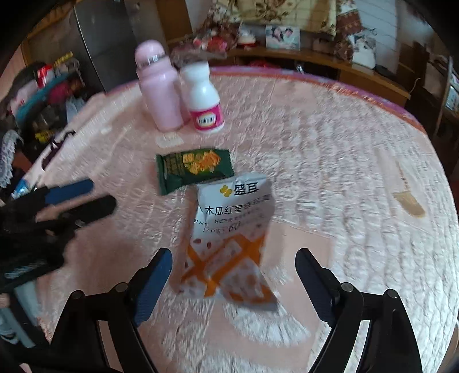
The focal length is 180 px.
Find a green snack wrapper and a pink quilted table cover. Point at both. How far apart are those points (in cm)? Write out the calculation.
Green snack wrapper: at (192, 169), depth ≈ 18.2 cm
Pink quilted table cover: at (330, 178), depth ≈ 18.6 cm
Difference across the image ≈ 15.9 cm
Depth difference = 18.6 − 18.2 = 0.4 cm
Total distance = √(difference across the image² + depth difference²) = √(15.9² + 0.4²) = 15.9 cm
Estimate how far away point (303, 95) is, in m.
0.304
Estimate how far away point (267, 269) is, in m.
0.144
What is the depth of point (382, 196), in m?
0.162
